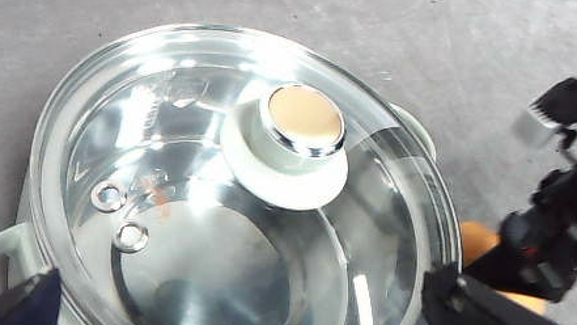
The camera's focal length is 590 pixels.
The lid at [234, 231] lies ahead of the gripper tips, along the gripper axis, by 0.264 m.
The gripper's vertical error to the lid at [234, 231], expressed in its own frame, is 0.121 m down.
